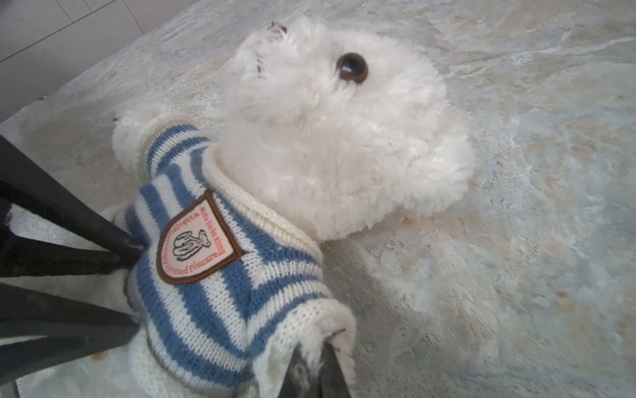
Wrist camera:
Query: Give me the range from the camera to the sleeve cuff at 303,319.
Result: About 89 millimeters.
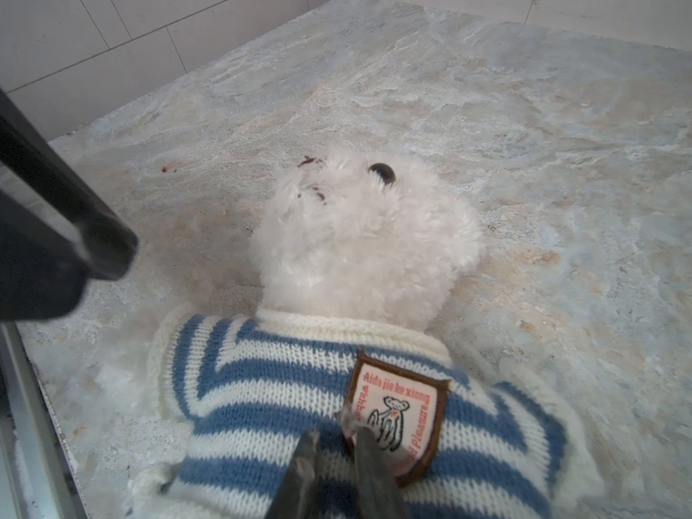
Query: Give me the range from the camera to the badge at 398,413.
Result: About 95 millimeters.
